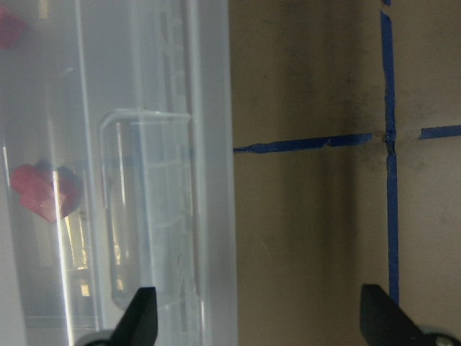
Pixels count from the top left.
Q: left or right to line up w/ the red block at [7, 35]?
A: left
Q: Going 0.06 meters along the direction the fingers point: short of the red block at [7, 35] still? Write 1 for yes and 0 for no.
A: 1
